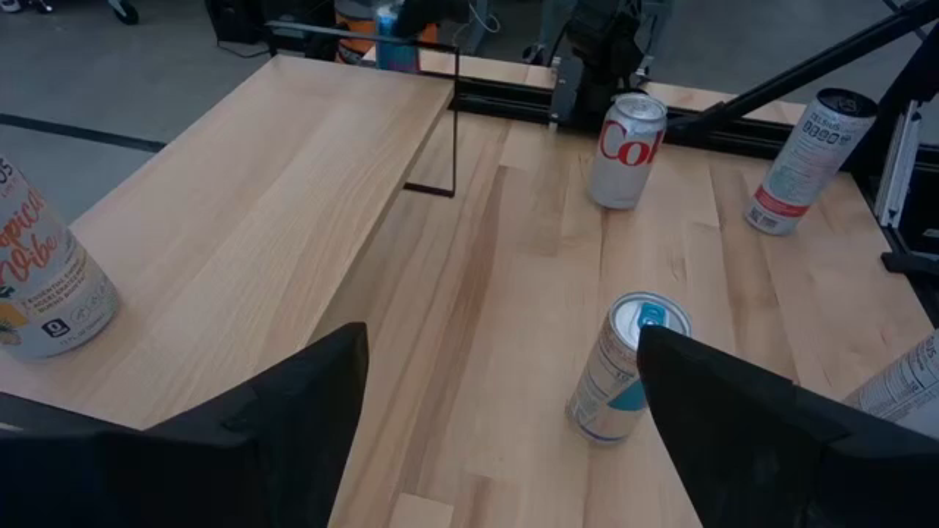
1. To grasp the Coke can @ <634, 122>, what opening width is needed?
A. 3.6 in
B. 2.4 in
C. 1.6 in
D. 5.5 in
B
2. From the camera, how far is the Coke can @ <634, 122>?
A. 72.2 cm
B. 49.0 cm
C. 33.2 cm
B
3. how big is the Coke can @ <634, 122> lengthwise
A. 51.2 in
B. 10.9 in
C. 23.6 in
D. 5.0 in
D
